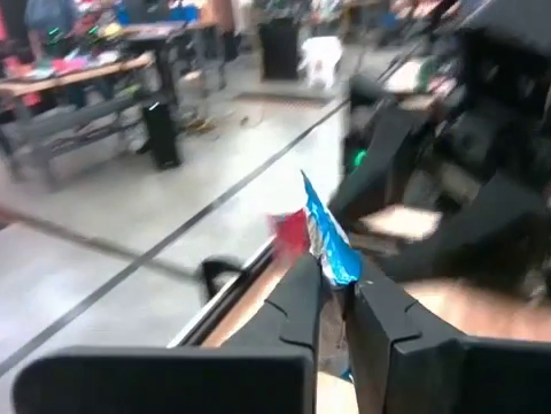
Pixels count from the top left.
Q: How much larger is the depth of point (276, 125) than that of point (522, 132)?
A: 13.0 feet
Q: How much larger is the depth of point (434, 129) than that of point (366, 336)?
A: 0.4 feet
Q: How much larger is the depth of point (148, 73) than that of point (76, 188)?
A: 2.3 feet
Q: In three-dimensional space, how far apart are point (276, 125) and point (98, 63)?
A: 5.9 feet
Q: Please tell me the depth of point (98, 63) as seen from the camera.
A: 11.3 feet
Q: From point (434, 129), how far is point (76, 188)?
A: 11.5 feet
